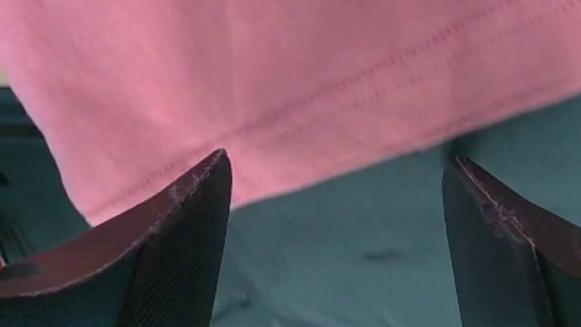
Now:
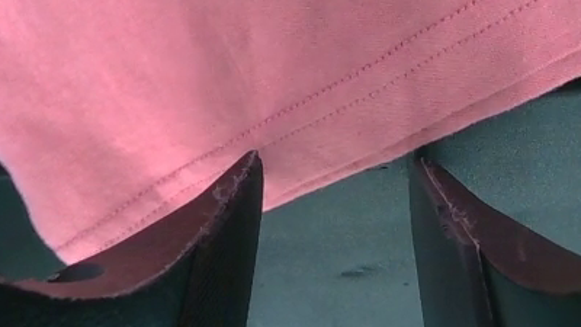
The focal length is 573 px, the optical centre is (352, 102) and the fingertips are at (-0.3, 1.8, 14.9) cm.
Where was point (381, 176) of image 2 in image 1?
[413, 164]
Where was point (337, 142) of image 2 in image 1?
[374, 125]
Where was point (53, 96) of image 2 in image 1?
[92, 63]
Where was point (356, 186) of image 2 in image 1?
[387, 171]
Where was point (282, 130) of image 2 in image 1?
[319, 109]
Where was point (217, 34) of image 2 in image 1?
[263, 10]
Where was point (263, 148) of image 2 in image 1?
[299, 128]
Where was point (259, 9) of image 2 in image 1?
out of view
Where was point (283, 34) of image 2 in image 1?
[330, 14]
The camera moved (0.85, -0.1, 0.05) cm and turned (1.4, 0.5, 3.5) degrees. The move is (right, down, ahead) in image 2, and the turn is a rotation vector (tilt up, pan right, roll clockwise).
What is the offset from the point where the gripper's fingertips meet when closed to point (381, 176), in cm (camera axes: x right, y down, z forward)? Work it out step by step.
In image 1: (413, 164)
Lens distortion: small
Corrected for the turn = (413, 164) rotated by (-1.4, -0.5, -3.5) degrees = (412, 174)
Disparity in x = 412 − 381 = 31 px
Pixels from centre = 412 − 352 = 60 px
Depth = (focal length × move right − pixels from centre × move ahead) ÷ disparity = (573 × 0.85 − 60 × 0.05) ÷ 31 = (487.05 − 3) ÷ 31 = 484.05 ÷ 31 = 15.6 cm
Right of the camera = (x − centre x) × depth ÷ focal length = (381 − 352) × 15.6 ÷ 573 = 0.8 cm
Down from the camera = (y − centre y) × depth ÷ focal length = (176 − 102) × 15.6 ÷ 573 = 2.0 cm
Offset = (right, down, depth) − fingertips = (0.8, 2.0, 15.6) − (-0.3, 1.8, 14.9) = (1.1, 0.2, 0.7) cm
Is that point where the fingertips would close? yes
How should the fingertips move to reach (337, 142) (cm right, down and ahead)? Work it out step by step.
In image 1: (374, 125)
Lens distortion: small
Corrected for the turn = (374, 125) rotated by (-1.4, -0.5, -3.5) degrees = (371, 138)
Disparity in x = 371 − 337 = 34 px
Pixels from centre = 371 − 352 = 19 px
Depth = (focal length × move right − pixels from centre × move ahead) ÷ disparity = (573 × 0.85 − 19 × 0.05) ÷ 34 = (487.05 − 0.95) ÷ 34 = 486.1 ÷ 34 = 14.3 cm
Right of the camera = (x − centre x) × depth ÷ focal length = (337 − 352) × 14.3 ÷ 573 = -0.4 cm
Down from the camera = (y − centre y) × depth ÷ focal length = (142 − 102) × 14.3 ÷ 573 = 1.0 cm
Offset = (right, down, depth) − fingertips = (-0.4, 1.0, 14.3) − (-0.3, 1.8, 14.9) = (-0.1, -0.8, -0.6) cm
Is that point where the fingertips would close? yes
